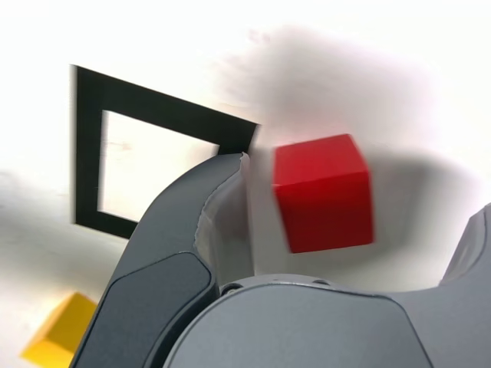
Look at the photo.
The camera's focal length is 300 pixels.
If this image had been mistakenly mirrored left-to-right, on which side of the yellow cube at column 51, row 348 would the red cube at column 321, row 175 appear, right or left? Left
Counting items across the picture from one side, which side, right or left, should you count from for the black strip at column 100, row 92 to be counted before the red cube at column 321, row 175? Left
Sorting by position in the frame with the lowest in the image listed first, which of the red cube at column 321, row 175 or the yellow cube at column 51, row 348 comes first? The yellow cube
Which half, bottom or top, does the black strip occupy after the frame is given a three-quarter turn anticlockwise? Top
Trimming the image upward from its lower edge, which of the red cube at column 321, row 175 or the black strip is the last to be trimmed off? The black strip
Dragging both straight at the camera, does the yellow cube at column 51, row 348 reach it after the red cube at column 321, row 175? Yes
